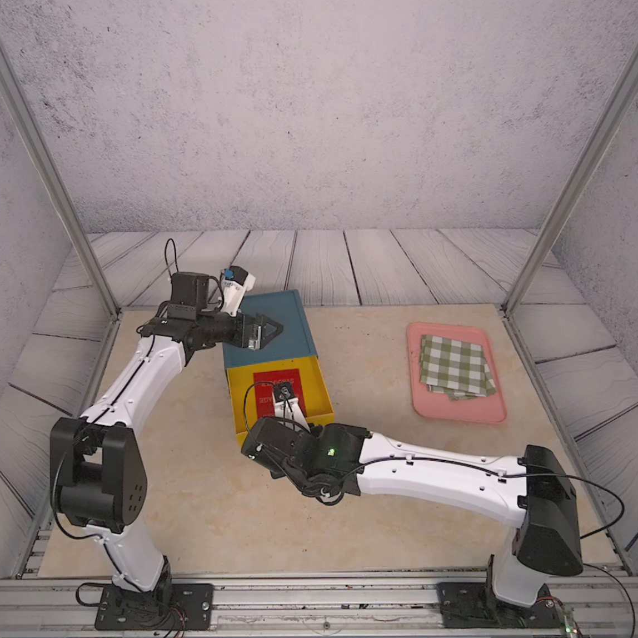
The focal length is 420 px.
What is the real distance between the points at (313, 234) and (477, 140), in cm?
42.1
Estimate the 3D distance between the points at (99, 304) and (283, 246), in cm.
56.3
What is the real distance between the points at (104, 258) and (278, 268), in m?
0.474
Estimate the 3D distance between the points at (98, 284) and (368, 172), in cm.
77.9
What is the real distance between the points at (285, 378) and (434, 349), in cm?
46.9
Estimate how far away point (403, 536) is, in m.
0.830
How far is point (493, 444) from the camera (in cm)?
95.7
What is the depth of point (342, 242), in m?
1.107
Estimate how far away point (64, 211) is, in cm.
99.2
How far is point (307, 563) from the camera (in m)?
0.799
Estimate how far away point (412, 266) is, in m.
1.169
